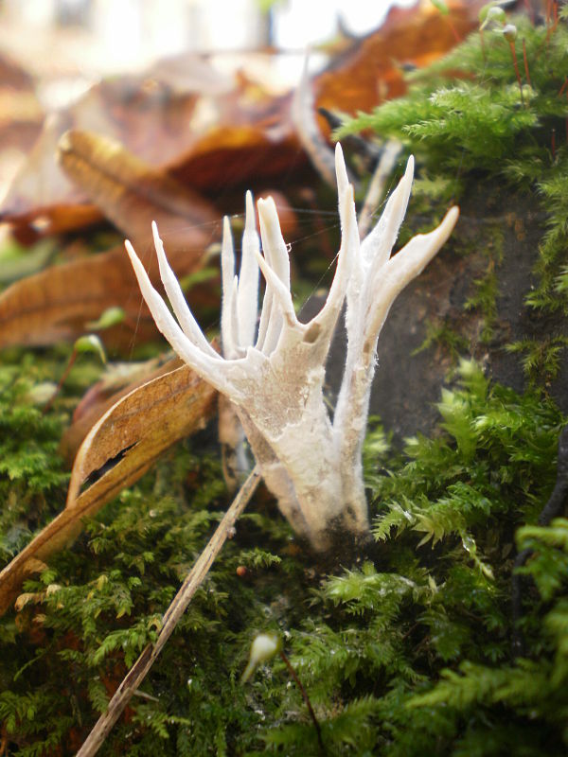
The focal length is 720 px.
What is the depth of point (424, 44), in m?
0.136
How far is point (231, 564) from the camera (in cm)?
8.2
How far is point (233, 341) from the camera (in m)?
0.085
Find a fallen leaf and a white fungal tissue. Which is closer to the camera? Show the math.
Fallen leaf: at (133, 190), depth ≈ 12.3 cm
White fungal tissue: at (299, 352), depth ≈ 7.4 cm
Compare the depths: 7.4 < 12.3
Answer: white fungal tissue
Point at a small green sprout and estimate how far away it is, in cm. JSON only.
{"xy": [261, 653], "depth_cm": 5.9}
